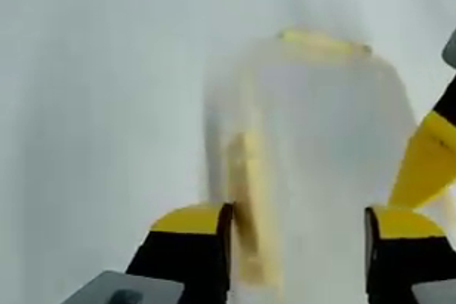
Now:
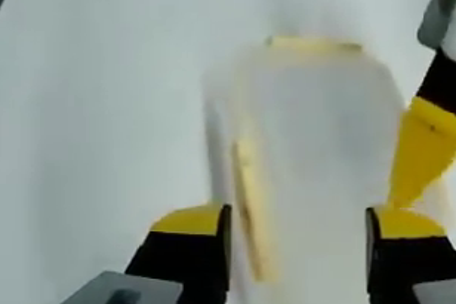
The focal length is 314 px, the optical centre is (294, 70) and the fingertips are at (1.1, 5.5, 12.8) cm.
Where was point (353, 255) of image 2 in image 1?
[352, 259]
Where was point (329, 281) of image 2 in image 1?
[328, 286]
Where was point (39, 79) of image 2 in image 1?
[32, 62]
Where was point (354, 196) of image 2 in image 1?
[356, 199]
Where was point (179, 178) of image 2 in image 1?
[176, 177]
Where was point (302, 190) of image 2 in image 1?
[304, 191]
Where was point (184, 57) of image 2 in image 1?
[186, 50]
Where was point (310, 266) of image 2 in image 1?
[309, 270]
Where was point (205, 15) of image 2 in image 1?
[210, 9]
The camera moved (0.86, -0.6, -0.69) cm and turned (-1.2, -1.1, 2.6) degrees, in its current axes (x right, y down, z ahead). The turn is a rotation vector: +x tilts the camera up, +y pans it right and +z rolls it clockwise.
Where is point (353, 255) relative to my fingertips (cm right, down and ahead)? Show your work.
In image 1: (352, 259)
Lens distortion: too large to triangulate
Depth ≈ 18.9 cm
Right of the camera ≈ 4.0 cm
Down from the camera ≈ 12.9 cm
Offset = (right, down, depth) - fingertips = (4.0, 12.9, 18.9) - (1.1, 5.5, 12.8) = (2.9, 7.4, 6.1) cm
Is that point where the fingertips would close? no
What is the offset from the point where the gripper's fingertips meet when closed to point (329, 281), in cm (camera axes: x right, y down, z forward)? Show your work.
In image 1: (328, 286)
Lens distortion: too large to triangulate
Depth ≈ 17.2 cm
Right of the camera ≈ 2.3 cm
Down from the camera ≈ 13.9 cm
Offset = (right, down, depth) - fingertips = (2.3, 13.9, 17.2) - (1.1, 5.5, 12.8) = (1.2, 8.4, 4.4) cm
Is that point where the fingertips would close? no
